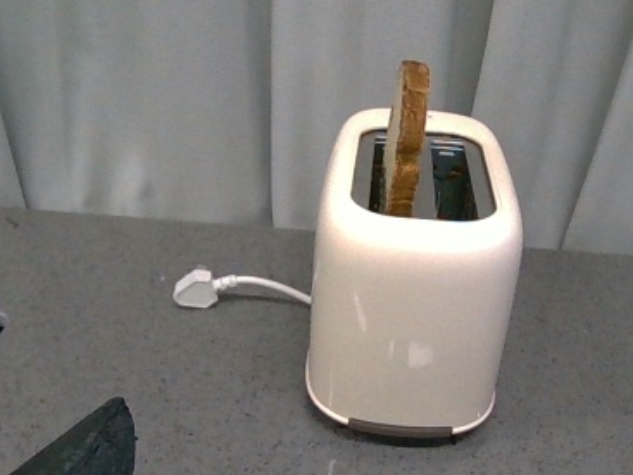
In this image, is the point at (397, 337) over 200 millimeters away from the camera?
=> Yes
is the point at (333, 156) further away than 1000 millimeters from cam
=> No
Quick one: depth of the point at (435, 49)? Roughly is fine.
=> Around 620 millimeters
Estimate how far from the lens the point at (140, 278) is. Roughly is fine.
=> Around 650 millimeters
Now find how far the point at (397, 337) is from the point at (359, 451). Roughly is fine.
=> Around 96 millimeters
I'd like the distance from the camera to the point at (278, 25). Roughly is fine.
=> Around 623 millimeters
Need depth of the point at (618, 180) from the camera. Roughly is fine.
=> Around 666 millimeters
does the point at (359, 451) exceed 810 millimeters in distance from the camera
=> No
